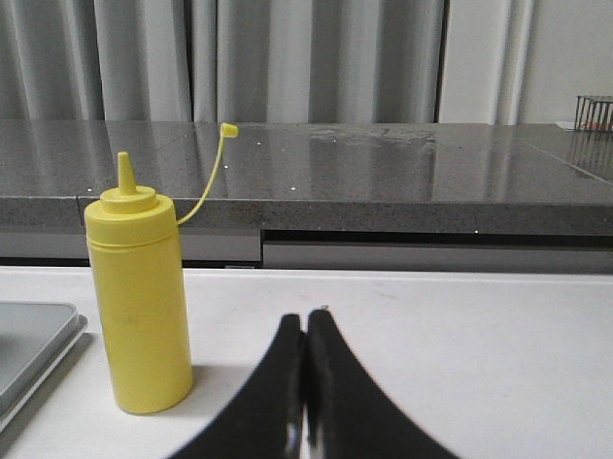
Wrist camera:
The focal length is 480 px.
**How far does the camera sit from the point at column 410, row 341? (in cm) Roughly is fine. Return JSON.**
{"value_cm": 47}

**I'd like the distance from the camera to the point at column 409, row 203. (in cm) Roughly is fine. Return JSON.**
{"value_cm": 57}

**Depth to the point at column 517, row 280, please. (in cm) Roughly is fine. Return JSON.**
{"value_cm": 58}

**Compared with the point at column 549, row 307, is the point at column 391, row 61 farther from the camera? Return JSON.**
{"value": true}

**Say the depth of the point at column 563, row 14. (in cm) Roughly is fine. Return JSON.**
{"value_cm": 104}

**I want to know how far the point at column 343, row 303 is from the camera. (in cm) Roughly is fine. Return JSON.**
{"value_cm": 54}

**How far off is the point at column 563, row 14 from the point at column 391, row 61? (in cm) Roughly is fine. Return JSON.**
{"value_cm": 38}

